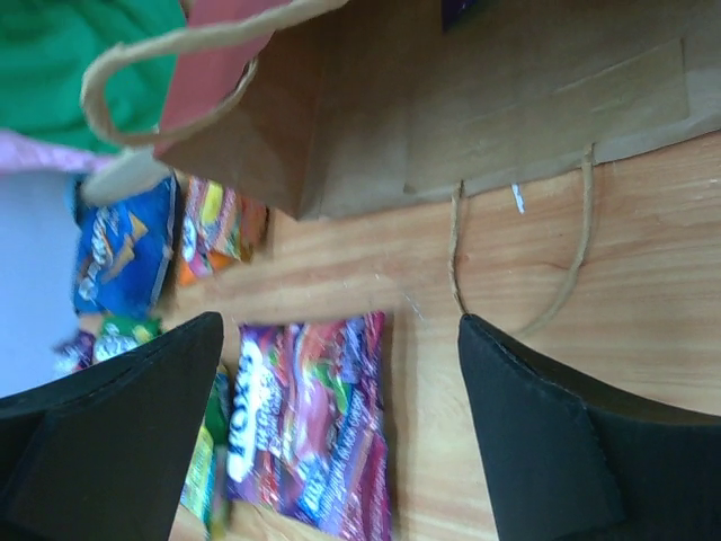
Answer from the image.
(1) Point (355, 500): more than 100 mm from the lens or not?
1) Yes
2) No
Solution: 1
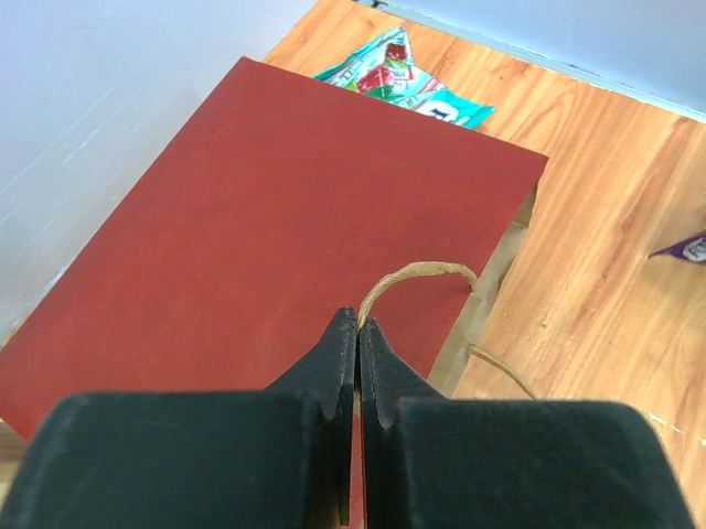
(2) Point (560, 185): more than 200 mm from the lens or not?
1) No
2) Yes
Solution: 2
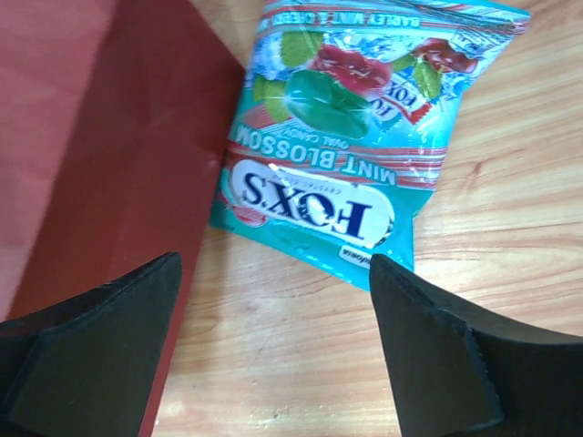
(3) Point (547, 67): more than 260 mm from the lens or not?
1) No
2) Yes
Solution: 1
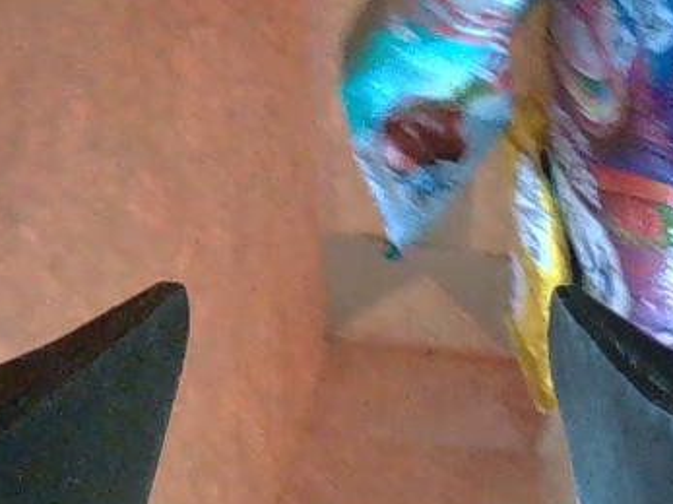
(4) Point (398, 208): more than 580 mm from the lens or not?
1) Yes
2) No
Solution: 2
